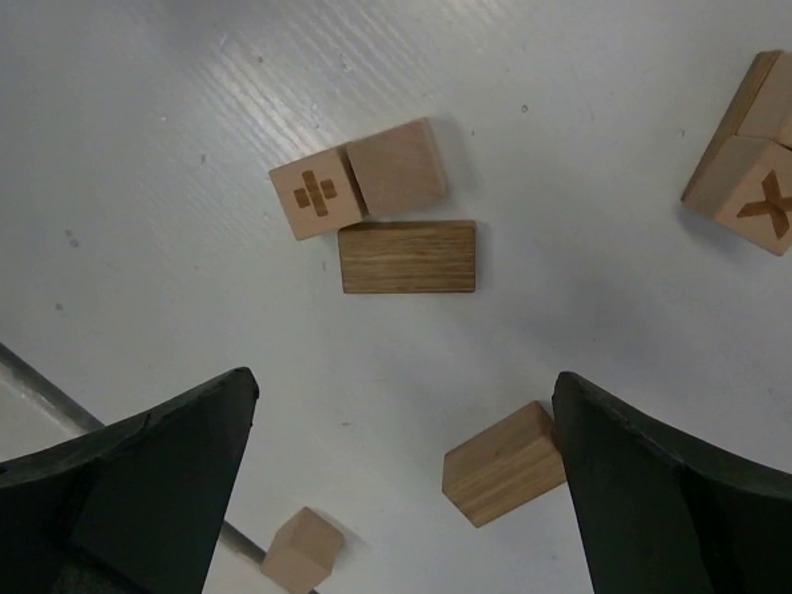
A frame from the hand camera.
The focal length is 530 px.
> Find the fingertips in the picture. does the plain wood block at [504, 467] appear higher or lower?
lower
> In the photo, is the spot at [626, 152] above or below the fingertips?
above
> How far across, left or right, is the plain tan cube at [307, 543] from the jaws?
left by 5.9 cm
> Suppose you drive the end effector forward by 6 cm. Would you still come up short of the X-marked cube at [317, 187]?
yes
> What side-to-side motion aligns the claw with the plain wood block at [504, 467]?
right by 4.5 cm
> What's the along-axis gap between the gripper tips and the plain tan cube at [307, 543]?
approx. 1.0 cm
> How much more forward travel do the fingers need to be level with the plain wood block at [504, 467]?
approx. 2.4 cm
